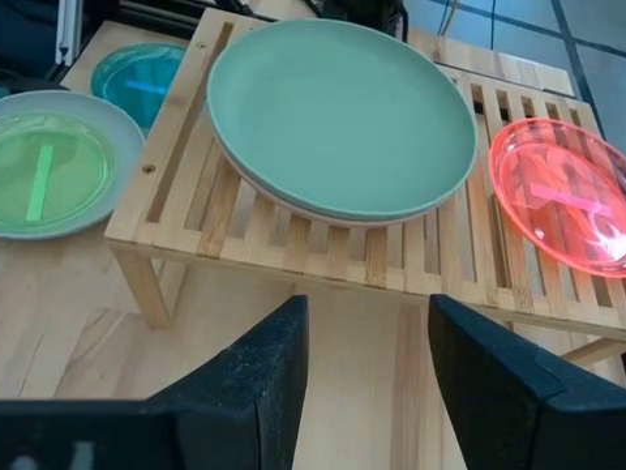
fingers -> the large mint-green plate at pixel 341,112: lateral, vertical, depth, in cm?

0.5 to the left, 3.4 up, 20.4 forward

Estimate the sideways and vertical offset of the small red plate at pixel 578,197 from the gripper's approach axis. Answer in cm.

18.8 to the right, 3.3 down

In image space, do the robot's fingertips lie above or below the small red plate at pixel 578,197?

below

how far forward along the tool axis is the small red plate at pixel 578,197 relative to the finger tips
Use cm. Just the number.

23.3

